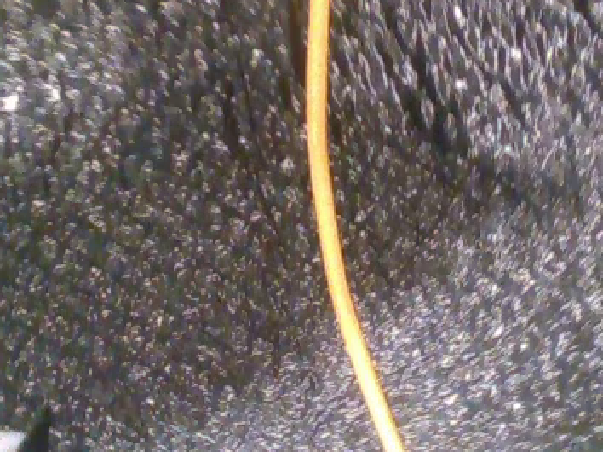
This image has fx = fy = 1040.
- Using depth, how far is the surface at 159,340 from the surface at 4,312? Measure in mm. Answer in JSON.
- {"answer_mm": 46}
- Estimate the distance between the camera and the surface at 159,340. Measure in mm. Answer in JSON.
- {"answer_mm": 317}
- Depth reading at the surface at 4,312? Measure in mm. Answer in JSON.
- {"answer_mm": 314}
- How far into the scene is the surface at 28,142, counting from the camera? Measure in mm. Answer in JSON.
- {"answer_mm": 309}
